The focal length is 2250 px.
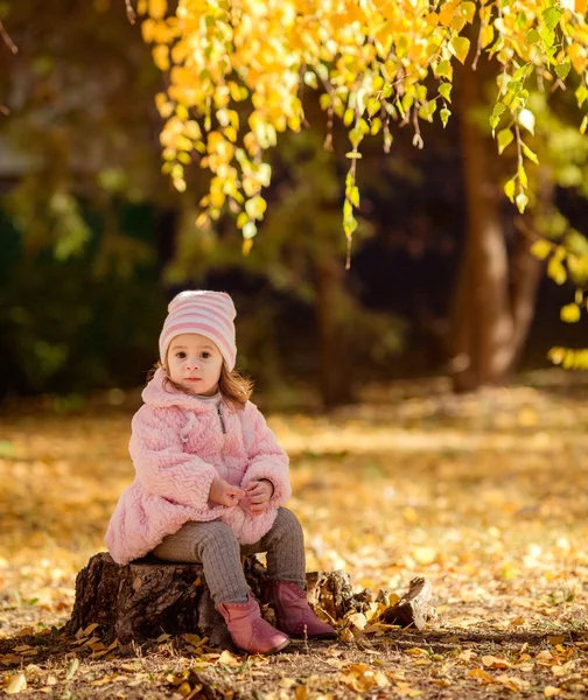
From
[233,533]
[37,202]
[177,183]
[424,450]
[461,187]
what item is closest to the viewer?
[233,533]

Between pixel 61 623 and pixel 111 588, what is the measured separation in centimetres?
123

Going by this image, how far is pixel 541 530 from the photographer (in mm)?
13195

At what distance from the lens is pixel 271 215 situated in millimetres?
22719

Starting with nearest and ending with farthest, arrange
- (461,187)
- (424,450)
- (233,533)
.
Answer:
(233,533) → (424,450) → (461,187)

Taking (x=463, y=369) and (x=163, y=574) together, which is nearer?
(x=163, y=574)

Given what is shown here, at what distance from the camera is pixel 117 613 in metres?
7.99

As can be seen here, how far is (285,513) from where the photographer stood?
26.1ft

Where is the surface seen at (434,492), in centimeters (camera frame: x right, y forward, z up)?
(103, 1642, -104)

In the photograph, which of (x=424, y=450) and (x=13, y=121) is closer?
(x=424, y=450)

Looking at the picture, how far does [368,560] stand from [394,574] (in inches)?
31.6

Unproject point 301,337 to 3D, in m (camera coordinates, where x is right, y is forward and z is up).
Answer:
(0.12, 35.69, 0.19)

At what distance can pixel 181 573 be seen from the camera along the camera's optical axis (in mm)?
7824

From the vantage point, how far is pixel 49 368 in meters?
26.2

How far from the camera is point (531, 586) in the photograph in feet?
33.1

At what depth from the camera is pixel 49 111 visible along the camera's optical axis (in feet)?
91.3

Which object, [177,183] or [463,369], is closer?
[177,183]

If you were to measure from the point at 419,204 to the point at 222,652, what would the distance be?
994 inches

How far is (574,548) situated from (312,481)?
219 inches

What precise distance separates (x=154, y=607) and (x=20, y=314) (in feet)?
59.4

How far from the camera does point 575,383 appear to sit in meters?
28.3

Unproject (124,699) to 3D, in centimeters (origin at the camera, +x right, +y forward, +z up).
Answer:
(-50, 658, -102)

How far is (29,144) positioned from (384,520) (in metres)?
10.7
